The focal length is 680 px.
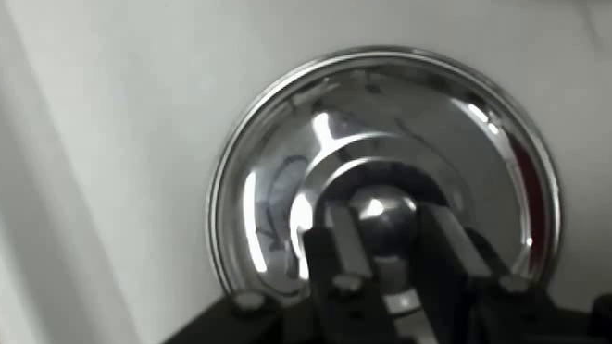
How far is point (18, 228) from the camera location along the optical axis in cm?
17.5

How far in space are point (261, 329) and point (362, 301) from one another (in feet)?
0.068

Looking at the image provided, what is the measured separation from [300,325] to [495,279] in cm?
4.1

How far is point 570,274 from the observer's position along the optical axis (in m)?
0.186

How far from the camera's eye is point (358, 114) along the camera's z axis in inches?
7.23

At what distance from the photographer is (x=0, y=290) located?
16.8 centimetres

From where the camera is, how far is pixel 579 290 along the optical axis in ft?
0.610

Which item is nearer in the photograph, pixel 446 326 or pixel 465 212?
pixel 446 326

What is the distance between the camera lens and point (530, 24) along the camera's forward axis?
18.6cm

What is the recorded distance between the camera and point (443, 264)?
152 millimetres

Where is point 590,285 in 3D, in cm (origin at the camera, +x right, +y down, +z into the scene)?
(7.5, 3.0, 18.6)

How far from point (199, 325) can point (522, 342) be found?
53 mm

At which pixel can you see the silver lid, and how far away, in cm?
(269, 188), 18.5 cm

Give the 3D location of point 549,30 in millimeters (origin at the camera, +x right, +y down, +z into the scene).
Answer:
(64, -38, 186)

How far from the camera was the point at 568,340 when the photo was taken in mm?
108

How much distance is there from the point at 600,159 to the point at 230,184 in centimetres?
9.9
